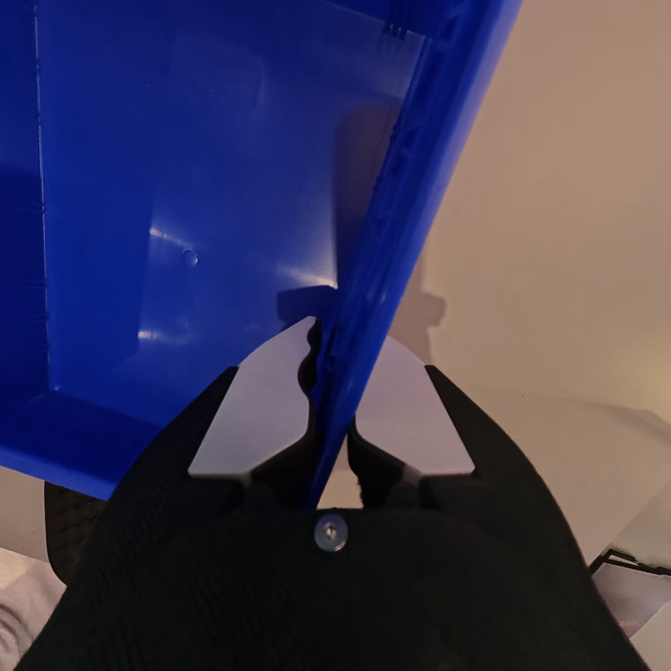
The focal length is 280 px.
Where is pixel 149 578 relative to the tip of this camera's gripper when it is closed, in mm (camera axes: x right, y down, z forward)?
(-28, 45, -101)

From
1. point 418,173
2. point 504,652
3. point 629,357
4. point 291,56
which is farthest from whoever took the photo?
point 629,357

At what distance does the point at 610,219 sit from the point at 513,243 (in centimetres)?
4.5

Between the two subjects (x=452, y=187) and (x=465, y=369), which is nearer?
(x=452, y=187)

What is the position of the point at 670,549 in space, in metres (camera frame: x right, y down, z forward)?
(0.286, 0.183, 0.241)

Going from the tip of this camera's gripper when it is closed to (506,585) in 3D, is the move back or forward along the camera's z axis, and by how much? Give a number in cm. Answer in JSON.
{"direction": "back", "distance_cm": 10.1}

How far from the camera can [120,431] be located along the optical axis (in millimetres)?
199

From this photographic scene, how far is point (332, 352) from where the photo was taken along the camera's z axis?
0.373 feet

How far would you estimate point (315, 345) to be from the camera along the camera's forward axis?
125 mm

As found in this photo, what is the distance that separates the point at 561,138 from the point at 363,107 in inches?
3.73

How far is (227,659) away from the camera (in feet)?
0.123

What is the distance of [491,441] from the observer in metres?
0.071

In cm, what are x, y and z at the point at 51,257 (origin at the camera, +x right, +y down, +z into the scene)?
(-17.7, -4.9, 17.6)

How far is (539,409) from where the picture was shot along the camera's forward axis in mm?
178

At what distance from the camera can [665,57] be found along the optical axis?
0.397 feet

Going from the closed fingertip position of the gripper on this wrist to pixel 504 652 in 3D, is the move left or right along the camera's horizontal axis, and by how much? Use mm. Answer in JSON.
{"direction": "right", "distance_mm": 24}

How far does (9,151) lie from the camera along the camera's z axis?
146 mm

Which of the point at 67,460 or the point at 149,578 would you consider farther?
the point at 67,460

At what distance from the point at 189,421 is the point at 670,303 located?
0.772 ft

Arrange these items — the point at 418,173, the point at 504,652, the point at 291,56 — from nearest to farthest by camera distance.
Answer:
the point at 504,652
the point at 418,173
the point at 291,56

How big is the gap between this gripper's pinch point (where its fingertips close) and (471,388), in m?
0.101

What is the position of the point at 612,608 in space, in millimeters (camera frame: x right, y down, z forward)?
(261, 258, 266)

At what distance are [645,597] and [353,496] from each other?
29.6 cm

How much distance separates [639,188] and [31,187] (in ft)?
1.048

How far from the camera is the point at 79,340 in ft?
0.632

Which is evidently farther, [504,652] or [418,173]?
[418,173]

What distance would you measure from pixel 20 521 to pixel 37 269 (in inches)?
10.06
